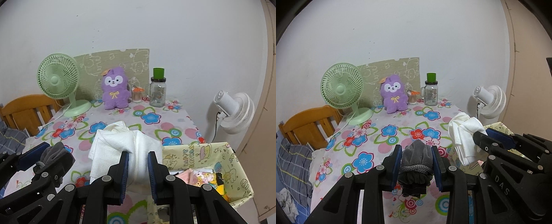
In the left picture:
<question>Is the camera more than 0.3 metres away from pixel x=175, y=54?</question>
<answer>yep</answer>
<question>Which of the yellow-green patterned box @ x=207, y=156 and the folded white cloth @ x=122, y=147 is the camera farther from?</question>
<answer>the yellow-green patterned box</answer>
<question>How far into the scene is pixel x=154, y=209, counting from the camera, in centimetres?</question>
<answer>~12.2 centimetres</answer>
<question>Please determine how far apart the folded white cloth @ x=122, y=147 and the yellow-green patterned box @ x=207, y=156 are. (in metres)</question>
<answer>~0.226 metres</answer>
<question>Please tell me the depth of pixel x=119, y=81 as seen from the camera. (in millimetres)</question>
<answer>~577 millimetres</answer>
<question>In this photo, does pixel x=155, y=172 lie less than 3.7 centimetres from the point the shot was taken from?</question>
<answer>nope</answer>
